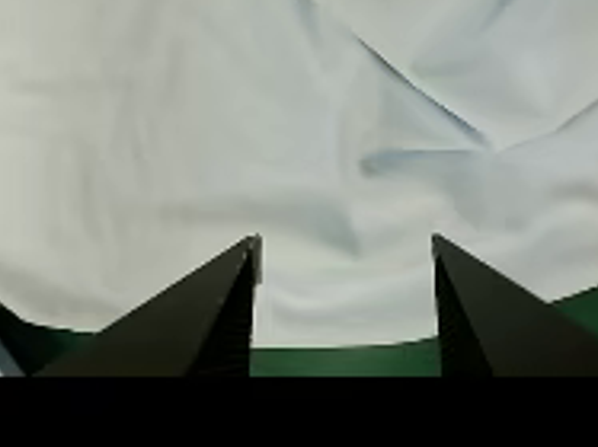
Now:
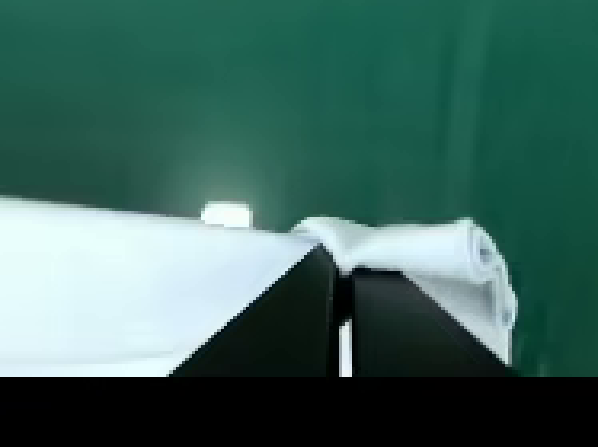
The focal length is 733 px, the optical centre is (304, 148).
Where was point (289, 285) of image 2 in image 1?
on the gripper
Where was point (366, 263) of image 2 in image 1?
moved
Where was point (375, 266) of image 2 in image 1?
moved
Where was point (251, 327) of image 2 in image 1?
on the gripper
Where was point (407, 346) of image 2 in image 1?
on the gripper
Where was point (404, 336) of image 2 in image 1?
on the gripper
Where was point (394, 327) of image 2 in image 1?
on the gripper
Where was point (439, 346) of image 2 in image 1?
on the gripper
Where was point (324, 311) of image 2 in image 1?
on the gripper
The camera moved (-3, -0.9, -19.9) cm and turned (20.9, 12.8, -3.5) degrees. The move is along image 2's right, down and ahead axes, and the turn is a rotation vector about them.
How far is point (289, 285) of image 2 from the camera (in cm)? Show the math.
Match in image 1: it moves with the camera, so can't triangulate
Estimated depth: about 13.9 cm
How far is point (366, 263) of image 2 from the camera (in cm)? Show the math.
Match in image 1: it moved, so can't triangulate
Estimated depth: about 15.8 cm
